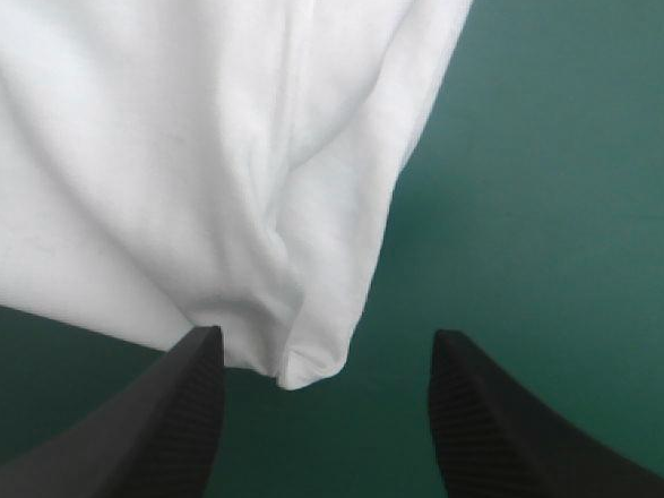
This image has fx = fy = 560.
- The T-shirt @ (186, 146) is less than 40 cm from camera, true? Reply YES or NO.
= YES
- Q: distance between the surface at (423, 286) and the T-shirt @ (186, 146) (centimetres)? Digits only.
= 8.6
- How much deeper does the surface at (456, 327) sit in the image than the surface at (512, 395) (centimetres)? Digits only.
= 9.1
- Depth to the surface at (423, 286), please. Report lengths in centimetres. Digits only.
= 18.0
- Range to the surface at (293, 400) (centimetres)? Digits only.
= 18.9
